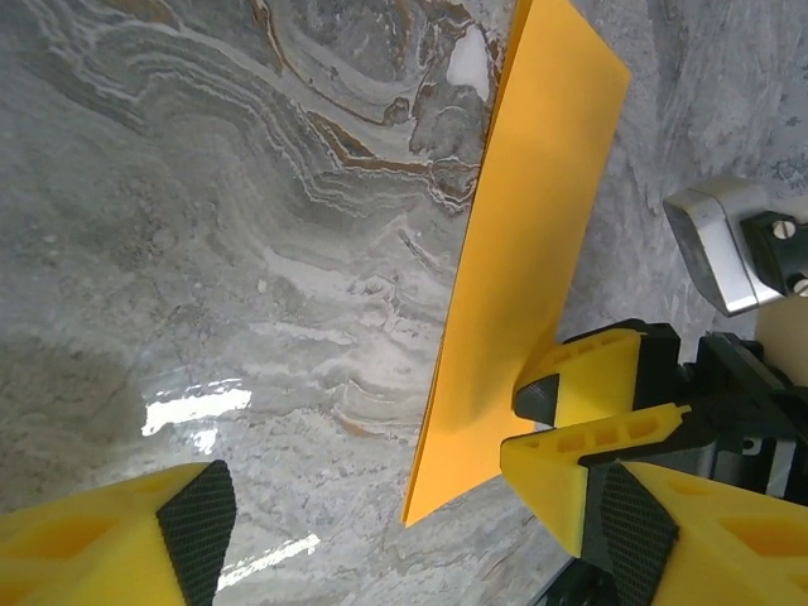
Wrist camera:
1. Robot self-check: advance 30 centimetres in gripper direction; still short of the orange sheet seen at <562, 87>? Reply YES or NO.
NO.
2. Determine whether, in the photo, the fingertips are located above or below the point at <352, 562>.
Above.
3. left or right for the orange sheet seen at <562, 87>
Right.
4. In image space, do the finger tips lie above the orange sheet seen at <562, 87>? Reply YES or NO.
NO.
